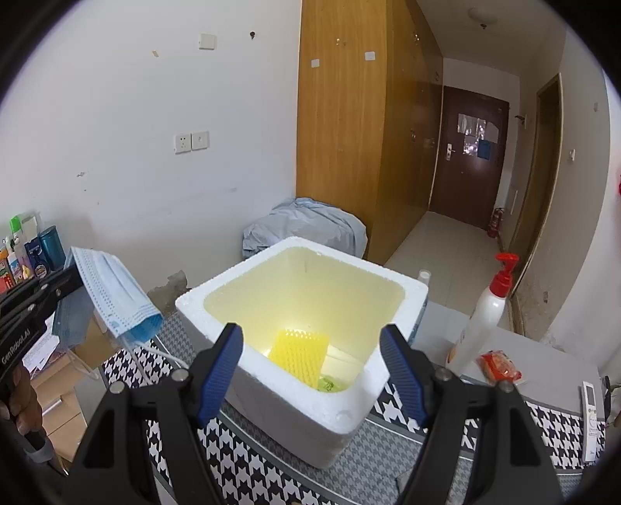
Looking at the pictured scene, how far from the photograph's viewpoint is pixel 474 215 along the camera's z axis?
2.941 meters

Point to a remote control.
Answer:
(592, 416)

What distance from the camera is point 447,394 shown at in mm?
60

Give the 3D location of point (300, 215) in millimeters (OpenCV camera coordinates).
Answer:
(-63, -300, 1437)

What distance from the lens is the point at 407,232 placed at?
2.435m

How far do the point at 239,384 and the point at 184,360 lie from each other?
20.5 centimetres

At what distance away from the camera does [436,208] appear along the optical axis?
3.291 meters

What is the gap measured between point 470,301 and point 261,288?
188.0 cm

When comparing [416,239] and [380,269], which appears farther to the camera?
[416,239]

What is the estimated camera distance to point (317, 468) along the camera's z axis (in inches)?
7.55

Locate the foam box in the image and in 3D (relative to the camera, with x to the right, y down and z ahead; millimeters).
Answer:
(295, 389), at (-9, 74, 128)

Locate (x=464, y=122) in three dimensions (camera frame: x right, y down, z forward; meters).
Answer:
(2.202, -2.046, 2.434)

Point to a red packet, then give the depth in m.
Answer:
(499, 367), 0.264 m

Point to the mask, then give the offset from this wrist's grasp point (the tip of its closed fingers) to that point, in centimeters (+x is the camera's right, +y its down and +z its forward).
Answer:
(113, 295), offset (-13.3, -1.6, -1.3)

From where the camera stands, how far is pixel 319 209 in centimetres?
146.8

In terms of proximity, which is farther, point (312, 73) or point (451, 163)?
point (451, 163)

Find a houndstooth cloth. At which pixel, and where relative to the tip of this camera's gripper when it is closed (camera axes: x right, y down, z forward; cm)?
(388, 458), offset (8.9, 19.0, 6.7)

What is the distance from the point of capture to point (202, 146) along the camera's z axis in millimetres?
936

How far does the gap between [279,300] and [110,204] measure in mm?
893

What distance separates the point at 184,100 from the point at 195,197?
47.7 centimetres

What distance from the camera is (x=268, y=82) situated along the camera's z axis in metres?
1.047

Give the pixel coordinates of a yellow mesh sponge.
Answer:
(299, 354)
